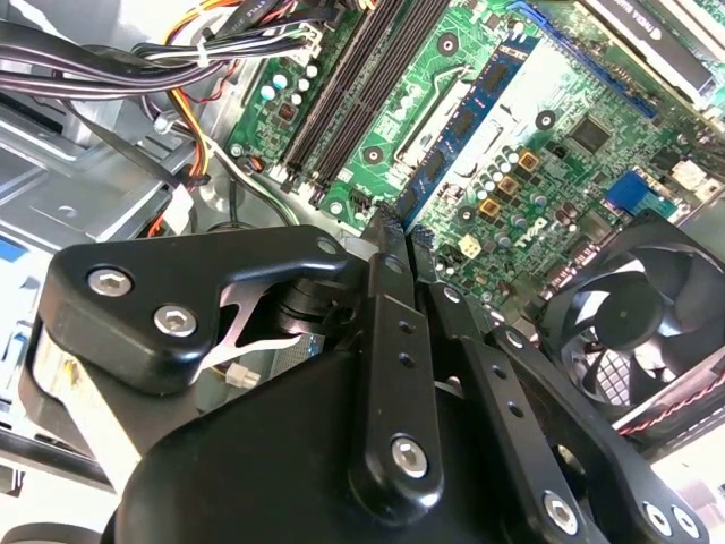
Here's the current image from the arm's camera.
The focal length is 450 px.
please estimate depth for the black fan at pixel x=639, y=319
No need to be exact. Don't use digits. -> Two hundred seventeen millimetres.
How far does the spot at pixel x=205, y=190 lie from the point of view of this shot? No need to be exact. Don't use digits. -> Three hundred two millimetres.
What distance separates the spot at pixel x=61, y=235 from the camera? No need to be exact. Don't use digits. -> One hundred fifty-eight millimetres.
